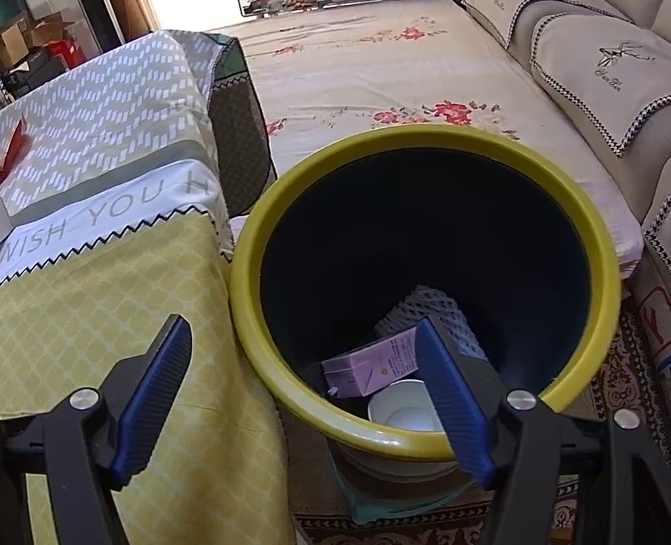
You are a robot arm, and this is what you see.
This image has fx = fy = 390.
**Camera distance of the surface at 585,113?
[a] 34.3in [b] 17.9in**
a

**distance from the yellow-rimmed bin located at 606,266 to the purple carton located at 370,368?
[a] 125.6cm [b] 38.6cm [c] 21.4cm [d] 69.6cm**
c

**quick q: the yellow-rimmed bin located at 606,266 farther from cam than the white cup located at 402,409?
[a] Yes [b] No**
b

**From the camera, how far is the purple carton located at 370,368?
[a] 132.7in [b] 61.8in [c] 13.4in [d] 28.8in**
c

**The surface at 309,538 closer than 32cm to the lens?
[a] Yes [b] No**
b

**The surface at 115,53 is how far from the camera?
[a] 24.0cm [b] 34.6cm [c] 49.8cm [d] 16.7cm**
b

